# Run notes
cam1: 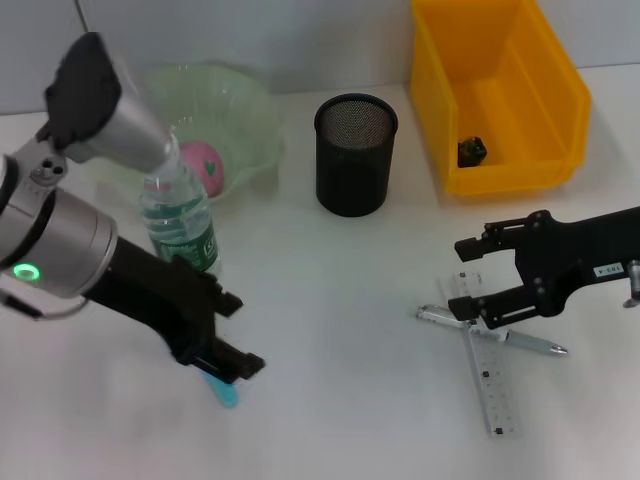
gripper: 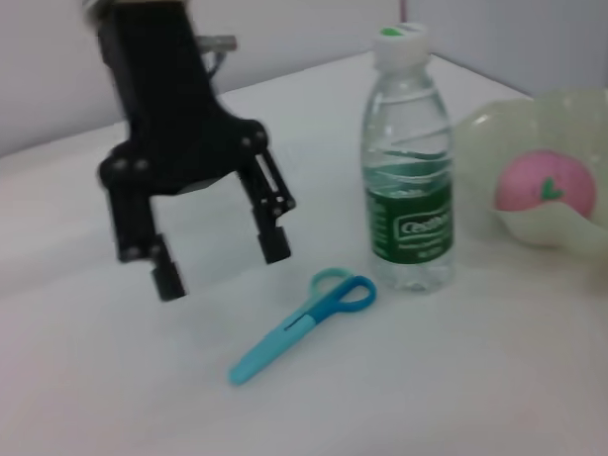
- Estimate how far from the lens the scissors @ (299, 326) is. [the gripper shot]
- Approximately 40.0 centimetres.
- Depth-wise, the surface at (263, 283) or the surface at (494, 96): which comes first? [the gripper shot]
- That's the surface at (263, 283).
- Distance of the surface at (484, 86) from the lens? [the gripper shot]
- The camera is 71.5 centimetres from the surface at (484, 86).
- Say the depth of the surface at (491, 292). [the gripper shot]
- Its depth is about 40.9 centimetres.
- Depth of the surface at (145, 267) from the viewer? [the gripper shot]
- 50.5 centimetres or so.
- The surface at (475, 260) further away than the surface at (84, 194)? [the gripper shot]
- No.
